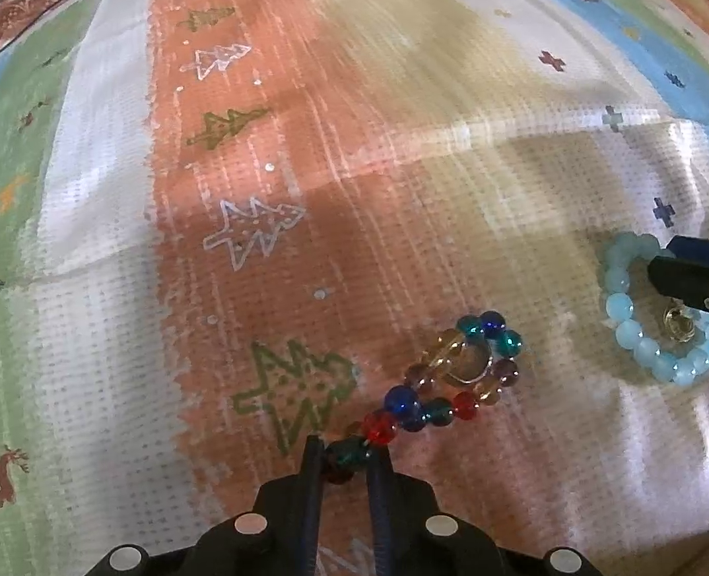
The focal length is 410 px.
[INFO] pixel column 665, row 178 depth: 162 millimetres.
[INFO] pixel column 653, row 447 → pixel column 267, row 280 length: 159 millimetres.
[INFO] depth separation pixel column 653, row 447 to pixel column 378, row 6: 111 millimetres.
